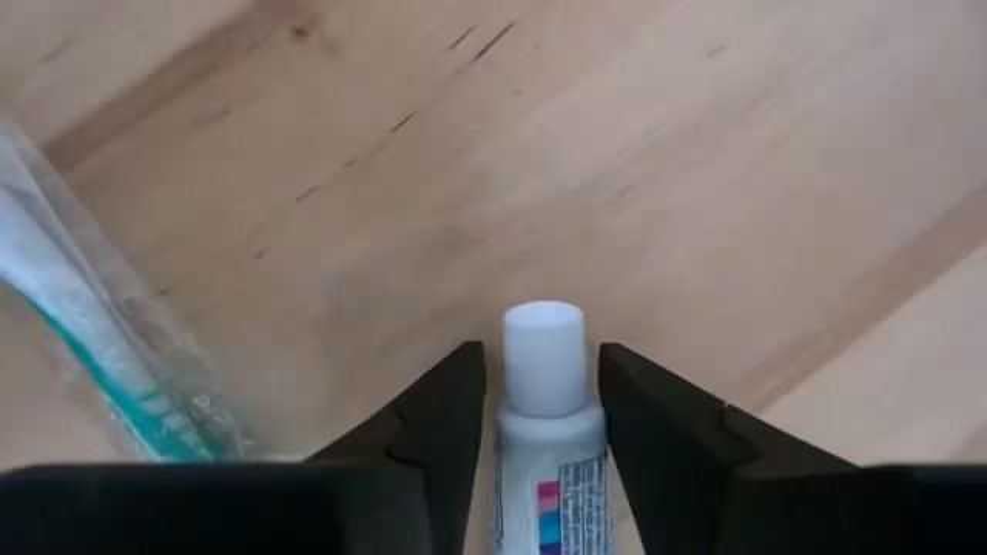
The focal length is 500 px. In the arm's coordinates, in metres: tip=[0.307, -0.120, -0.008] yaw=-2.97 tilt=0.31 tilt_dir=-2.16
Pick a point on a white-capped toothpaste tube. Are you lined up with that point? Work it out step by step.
White-capped toothpaste tube: pixel (552, 521)
Where the gripper would land: (543, 368)
Gap right in the picture ≈ -0.005 m
Gap up in the picture ≈ -0.022 m
Picture right, in the arm's axes = (cos(yaw), sin(yaw)) = (cos(-2.97), sin(-2.97)) = (-0.985, -0.171)
Picture up, in the arm's axes = (-sin(yaw), cos(yaw)) = (0.171, -0.985)
Move = gap right × picture right + gap up × picture up = -0.005 × (-0.985, -0.171) + (-0.022) × (0.171, -0.985) = (0.001, 0.023) m
Goal = tip + move = (0.307, -0.120) + (0.001, 0.023) = (0.308, -0.097) m
Distance to move = √(0.001² + 0.023²) = 0.023 m
Lined up (within 0.02 m)? 0.023 ≥ 0.02, so no
